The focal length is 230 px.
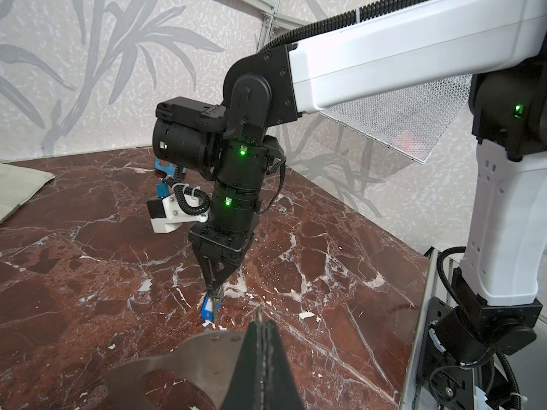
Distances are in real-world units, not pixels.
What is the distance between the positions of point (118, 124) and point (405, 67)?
63.0 centimetres

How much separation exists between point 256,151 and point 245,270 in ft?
0.73

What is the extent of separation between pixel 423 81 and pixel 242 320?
33.0 centimetres

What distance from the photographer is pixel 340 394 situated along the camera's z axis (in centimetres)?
29.6

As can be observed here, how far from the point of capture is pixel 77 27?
42.7 centimetres

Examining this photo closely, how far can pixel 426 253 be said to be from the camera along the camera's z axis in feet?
2.24

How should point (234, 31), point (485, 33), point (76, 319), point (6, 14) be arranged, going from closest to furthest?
1. point (485, 33)
2. point (76, 319)
3. point (6, 14)
4. point (234, 31)

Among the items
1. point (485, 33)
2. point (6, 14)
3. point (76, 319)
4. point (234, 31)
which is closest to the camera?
point (485, 33)

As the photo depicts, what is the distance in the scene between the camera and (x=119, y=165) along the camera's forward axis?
1.657 ft

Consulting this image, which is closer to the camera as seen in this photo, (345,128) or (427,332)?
(427,332)

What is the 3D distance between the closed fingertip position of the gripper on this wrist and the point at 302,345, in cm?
27.4

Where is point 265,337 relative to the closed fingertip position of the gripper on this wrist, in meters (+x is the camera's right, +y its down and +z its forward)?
(0.001, -0.006, -0.014)

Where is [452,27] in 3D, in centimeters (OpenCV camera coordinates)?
(13.4, -12.5, 17.9)

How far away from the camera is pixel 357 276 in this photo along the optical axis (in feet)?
1.56

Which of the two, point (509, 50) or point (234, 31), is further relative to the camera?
point (234, 31)

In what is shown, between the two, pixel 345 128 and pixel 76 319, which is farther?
pixel 345 128

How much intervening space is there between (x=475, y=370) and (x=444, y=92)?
502 millimetres

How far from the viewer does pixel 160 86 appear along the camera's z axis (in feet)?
1.98

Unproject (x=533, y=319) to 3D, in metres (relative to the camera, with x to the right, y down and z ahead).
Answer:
(0.330, 0.137, 0.310)

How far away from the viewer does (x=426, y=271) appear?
22.45 inches

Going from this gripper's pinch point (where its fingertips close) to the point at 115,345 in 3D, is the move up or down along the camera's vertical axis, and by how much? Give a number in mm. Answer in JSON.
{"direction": "down", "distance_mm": 101}

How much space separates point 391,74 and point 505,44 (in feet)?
0.26

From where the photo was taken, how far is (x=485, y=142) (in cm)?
25.5

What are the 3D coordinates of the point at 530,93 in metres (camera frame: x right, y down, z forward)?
(0.206, -0.084, 0.195)

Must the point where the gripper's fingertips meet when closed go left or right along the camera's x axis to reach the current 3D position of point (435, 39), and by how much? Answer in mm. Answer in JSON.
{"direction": "right", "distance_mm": 129}

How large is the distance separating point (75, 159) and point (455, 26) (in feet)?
2.09

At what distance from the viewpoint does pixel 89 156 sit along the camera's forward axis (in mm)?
496
